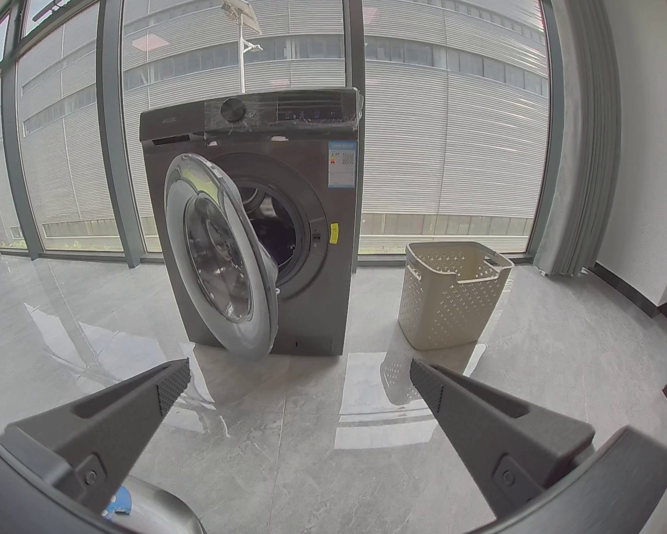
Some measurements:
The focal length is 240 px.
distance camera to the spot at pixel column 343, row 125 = 19 inches
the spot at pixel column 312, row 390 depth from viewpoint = 28 inches
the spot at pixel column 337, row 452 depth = 22 inches
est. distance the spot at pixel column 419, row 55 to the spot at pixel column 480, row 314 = 50 inches
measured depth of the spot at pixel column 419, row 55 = 37 inches
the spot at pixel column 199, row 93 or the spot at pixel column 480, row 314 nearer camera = the spot at pixel column 480, row 314
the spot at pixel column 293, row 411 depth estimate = 26 inches
